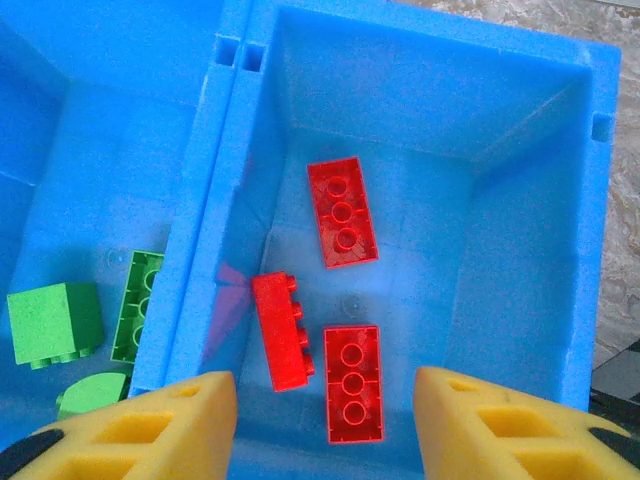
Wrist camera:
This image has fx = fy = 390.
Is it false or true that the stepped red brick seen at (285, 339) lies on the side of the green brick seen at (54, 319) opposite the left?
true
To touch the green brick seen at (54, 319) and then the stepped red brick seen at (285, 339), should the gripper travel to the right or left?
right
For a loop over y counting down from height-1 in top-left-origin pixel coordinates, which is reached first, the green brick seen at (54, 319) or the glossy studded red brick seen at (345, 227)?
the green brick
